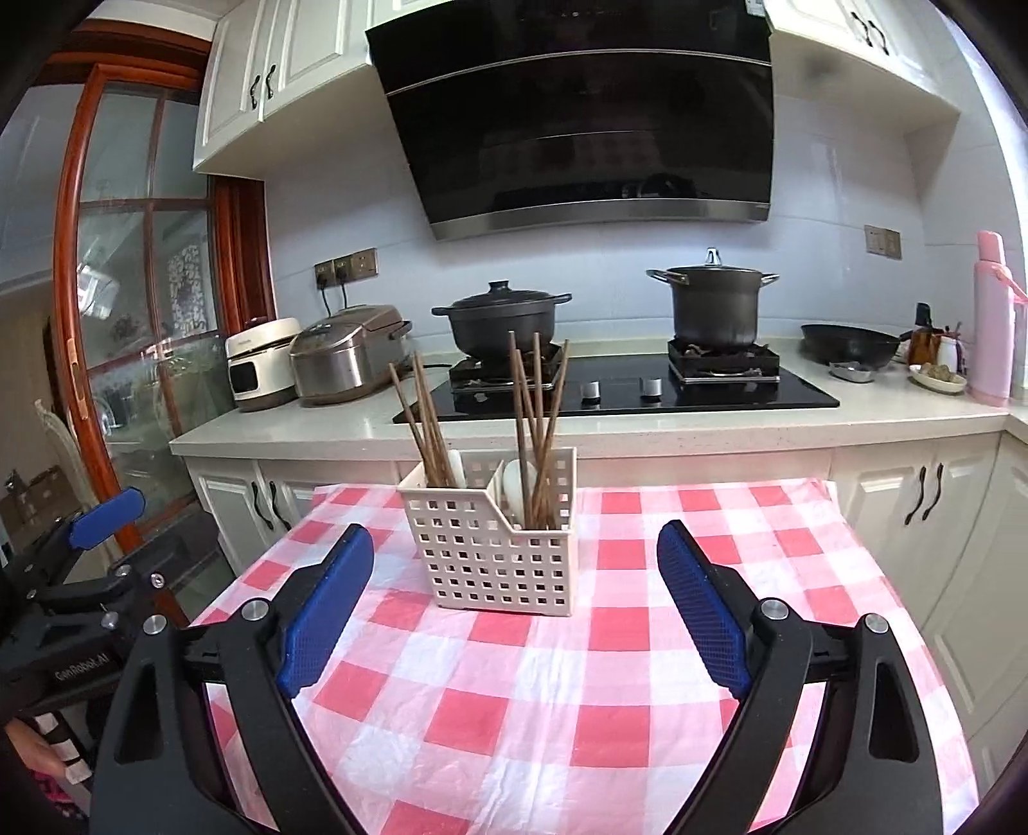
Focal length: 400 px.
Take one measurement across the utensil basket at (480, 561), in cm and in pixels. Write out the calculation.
Real span ≈ 15.9 cm
Opposite edges: (487, 451), (489, 610)
Span in the image = √((489 - 487)² + (610 - 451)²) = 159 px
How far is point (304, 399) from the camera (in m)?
0.90
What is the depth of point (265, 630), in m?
0.07
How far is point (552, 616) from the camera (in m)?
0.35
